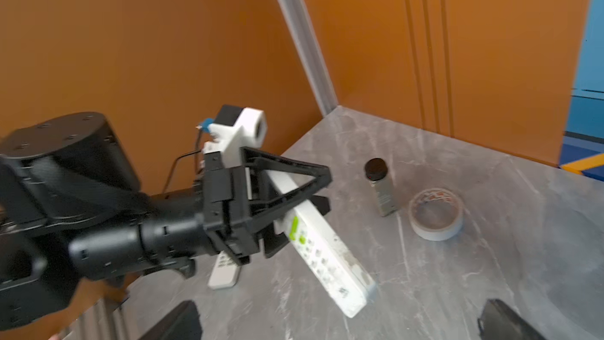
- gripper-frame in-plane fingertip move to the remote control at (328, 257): left by 0.7 centimetres and down by 9.3 centimetres
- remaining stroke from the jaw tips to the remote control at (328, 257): 11.3 centimetres
